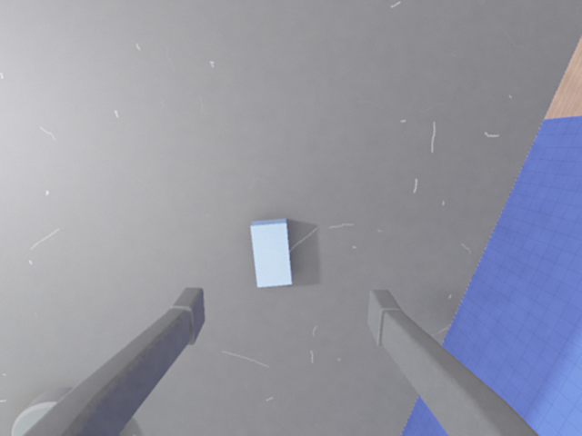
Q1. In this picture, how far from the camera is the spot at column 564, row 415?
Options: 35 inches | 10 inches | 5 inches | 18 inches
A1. 18 inches

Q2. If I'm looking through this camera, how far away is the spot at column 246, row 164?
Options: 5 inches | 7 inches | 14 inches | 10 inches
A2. 10 inches

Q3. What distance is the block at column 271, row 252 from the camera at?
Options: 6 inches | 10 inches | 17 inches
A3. 10 inches

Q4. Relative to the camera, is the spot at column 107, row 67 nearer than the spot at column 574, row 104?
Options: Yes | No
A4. Yes

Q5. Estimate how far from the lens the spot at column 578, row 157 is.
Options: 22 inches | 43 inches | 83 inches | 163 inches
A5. 22 inches

